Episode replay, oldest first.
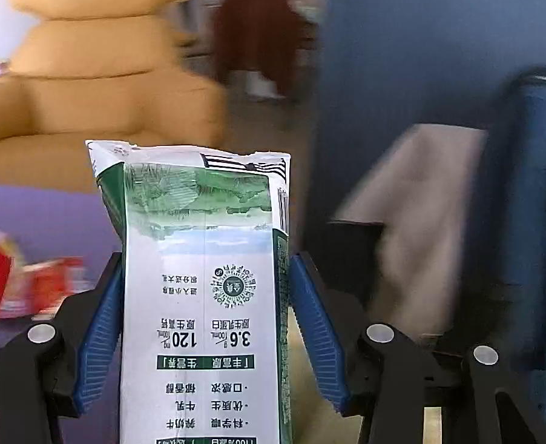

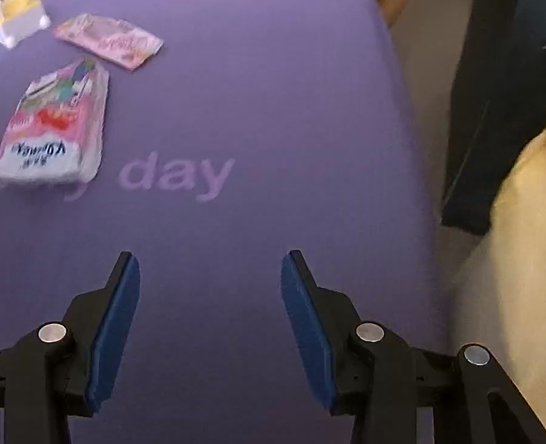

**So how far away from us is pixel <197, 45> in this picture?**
Around 259 mm.

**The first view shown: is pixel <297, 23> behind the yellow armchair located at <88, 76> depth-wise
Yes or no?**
Yes.

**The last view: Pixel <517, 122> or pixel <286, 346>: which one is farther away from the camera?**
Pixel <517, 122>.

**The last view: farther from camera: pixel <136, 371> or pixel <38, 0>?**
Pixel <38, 0>.

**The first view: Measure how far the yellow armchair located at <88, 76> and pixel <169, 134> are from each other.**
Around 486 mm.

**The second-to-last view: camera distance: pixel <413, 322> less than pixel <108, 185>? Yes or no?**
No.

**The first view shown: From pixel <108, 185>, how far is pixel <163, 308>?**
Around 46 mm.

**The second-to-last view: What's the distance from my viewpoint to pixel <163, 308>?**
Around 104 mm.

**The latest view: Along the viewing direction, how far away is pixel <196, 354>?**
Around 141 mm.

